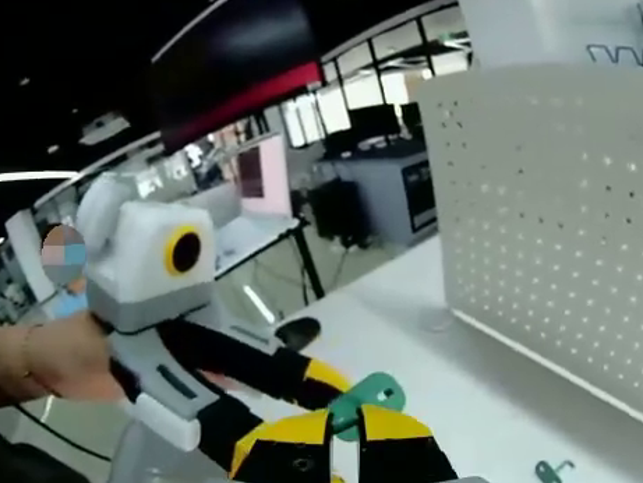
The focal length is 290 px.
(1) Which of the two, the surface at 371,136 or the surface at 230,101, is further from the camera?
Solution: Between the surface at 230,101 and the surface at 371,136, the one that lies farther from the camera is the surface at 371,136.
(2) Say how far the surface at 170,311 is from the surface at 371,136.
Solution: The direct distance between the surface at 170,311 and the surface at 371,136 works out to 3.011 m.
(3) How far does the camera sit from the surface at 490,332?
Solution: The picture puts the surface at 490,332 at a depth of 0.387 m.
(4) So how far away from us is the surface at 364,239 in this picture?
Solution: The range from the camera to the surface at 364,239 is 2.831 m.
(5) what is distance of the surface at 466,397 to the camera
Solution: The camera's distance to the surface at 466,397 comes out to 0.306 m.
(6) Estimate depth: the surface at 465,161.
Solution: From the viewpoint of this photo, the surface at 465,161 is 0.325 m away.
